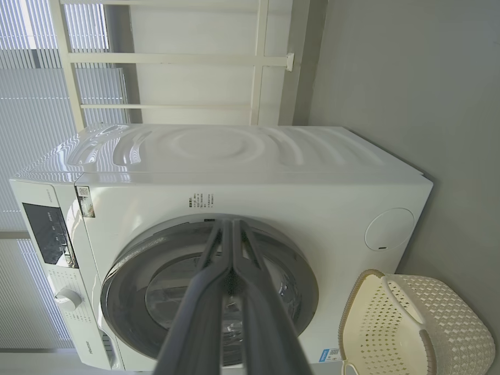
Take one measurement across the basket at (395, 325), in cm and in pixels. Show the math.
True size ≈ 27.5 cm
Endpoints: (340, 325), (484, 325)
Size in pixels = 484 - 340 = 144 px
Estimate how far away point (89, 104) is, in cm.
118.6
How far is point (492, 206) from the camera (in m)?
0.414
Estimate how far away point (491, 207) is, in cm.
41.4
